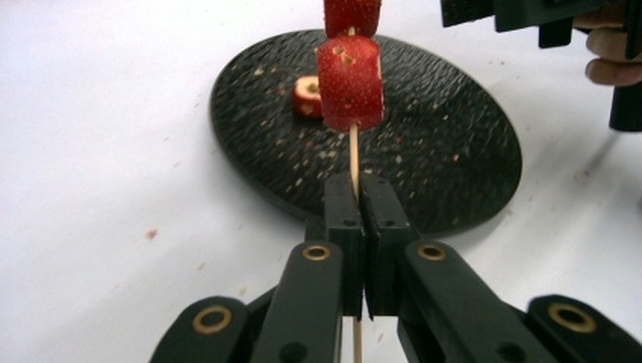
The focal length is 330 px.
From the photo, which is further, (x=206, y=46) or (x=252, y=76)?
(x=206, y=46)

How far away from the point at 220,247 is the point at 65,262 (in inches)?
2.73

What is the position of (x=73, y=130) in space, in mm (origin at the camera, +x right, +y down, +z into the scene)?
(-154, -32, 202)

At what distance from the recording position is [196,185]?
0.190 meters

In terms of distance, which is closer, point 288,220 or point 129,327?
point 129,327

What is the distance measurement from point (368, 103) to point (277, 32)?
26.3 centimetres

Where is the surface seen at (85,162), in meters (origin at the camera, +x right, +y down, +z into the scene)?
(-0.136, -0.011, 0.188)

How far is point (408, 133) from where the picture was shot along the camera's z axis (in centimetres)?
23.2

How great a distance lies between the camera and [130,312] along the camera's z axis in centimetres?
14.2

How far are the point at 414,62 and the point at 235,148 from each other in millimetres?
181

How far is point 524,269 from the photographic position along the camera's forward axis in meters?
0.184

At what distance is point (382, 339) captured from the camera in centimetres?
14.9

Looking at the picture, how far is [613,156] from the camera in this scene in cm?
26.5

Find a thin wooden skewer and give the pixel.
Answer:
[352, 156]

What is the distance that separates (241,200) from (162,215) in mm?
42

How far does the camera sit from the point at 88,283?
0.147 m

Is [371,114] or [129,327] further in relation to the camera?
[129,327]

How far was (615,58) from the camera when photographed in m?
0.185
